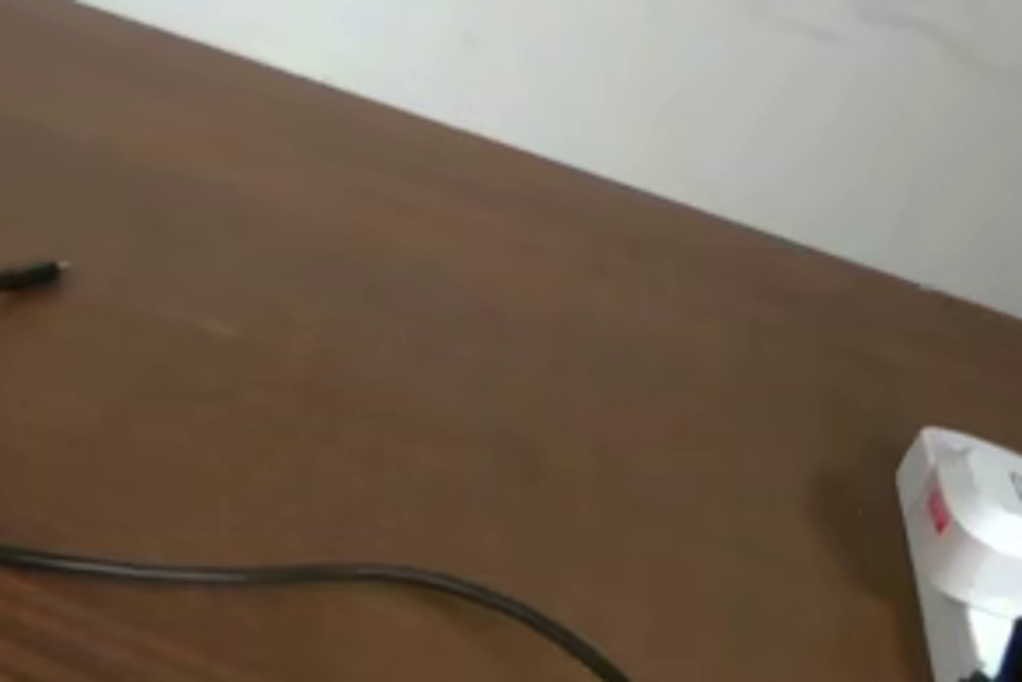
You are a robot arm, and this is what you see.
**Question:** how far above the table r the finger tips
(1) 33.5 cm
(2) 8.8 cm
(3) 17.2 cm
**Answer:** 3

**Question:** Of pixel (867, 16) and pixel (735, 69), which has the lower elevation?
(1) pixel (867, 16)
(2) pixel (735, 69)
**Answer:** 2

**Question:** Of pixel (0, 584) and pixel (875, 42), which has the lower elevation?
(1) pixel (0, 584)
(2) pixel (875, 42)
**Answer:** 1

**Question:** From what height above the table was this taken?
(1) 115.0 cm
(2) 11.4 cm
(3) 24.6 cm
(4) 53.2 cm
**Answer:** 3

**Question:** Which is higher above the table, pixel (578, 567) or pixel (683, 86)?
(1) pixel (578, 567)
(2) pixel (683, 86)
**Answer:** 2

